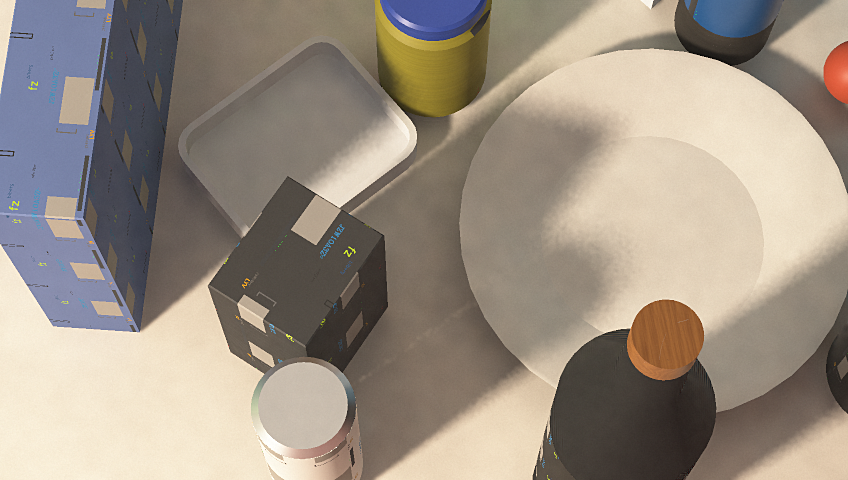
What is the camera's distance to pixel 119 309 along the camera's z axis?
1013 millimetres

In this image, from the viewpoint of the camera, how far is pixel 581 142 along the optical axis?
108.9cm

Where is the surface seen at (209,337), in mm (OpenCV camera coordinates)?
(-126, 57, 1053)

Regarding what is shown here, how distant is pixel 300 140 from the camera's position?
109.3 centimetres

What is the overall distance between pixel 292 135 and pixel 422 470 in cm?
22.1

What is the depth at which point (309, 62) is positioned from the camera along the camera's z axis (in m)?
1.111

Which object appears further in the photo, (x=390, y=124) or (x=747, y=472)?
(x=390, y=124)

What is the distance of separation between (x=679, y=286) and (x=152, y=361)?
12.29 inches

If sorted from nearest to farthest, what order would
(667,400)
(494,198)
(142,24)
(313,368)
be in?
(667,400) < (313,368) < (142,24) < (494,198)

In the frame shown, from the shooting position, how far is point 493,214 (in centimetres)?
106.3

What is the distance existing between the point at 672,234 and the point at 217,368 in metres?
0.281

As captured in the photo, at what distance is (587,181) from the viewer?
108.3cm

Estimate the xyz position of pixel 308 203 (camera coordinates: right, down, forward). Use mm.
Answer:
(-61, -19, 949)

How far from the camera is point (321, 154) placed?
109.0 cm

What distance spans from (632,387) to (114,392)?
1.243 feet

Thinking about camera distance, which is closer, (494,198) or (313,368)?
(313,368)

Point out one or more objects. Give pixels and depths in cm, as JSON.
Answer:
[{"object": "box", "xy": [301, 283], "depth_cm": 93.4}, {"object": "can", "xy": [307, 422], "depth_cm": 89.8}]

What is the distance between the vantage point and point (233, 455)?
1029mm
